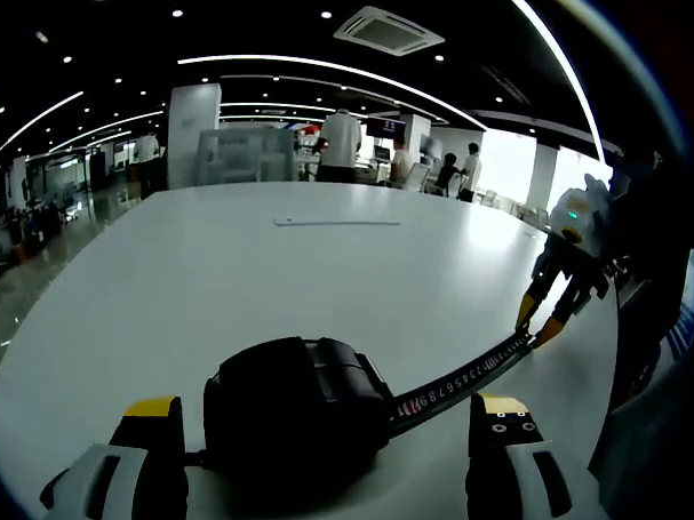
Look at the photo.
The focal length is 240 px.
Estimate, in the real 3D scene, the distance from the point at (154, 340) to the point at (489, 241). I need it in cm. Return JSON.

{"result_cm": 68.5}

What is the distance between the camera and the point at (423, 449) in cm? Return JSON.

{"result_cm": 11.5}

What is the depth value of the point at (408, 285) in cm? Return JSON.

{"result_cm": 30.1}

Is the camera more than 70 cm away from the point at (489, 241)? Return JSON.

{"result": false}

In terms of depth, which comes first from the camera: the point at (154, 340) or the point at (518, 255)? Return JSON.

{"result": "point at (154, 340)"}

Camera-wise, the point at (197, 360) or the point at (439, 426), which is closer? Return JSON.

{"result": "point at (439, 426)"}

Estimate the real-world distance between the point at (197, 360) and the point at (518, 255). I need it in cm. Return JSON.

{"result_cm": 67.2}

